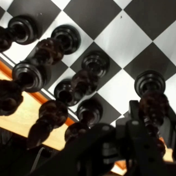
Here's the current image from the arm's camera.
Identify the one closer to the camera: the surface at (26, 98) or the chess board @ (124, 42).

The chess board @ (124, 42)

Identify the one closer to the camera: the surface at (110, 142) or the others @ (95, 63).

The surface at (110, 142)

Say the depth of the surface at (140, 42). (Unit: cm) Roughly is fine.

19 cm

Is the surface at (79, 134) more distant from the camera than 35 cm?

No

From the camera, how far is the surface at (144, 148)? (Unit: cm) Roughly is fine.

9 cm

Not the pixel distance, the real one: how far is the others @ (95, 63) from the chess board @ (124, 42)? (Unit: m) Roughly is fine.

0.03 m

